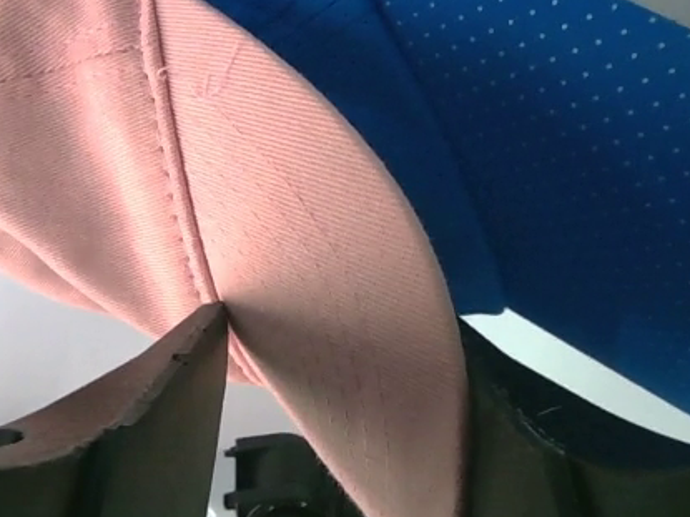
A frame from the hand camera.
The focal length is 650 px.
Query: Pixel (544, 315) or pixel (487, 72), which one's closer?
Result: pixel (487, 72)
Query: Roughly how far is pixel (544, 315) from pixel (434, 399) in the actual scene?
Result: 0.044 metres
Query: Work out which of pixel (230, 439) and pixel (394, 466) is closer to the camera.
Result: pixel (394, 466)
